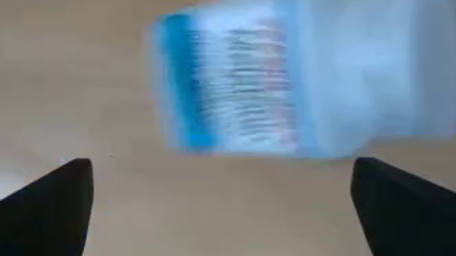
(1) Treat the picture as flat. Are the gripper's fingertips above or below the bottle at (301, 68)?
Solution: Below
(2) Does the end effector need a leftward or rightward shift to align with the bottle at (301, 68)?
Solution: Right
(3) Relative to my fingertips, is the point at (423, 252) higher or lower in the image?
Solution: Lower
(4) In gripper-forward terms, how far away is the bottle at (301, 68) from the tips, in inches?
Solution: Approximately 0.7 in
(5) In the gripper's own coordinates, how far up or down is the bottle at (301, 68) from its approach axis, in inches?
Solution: 0.9 in up
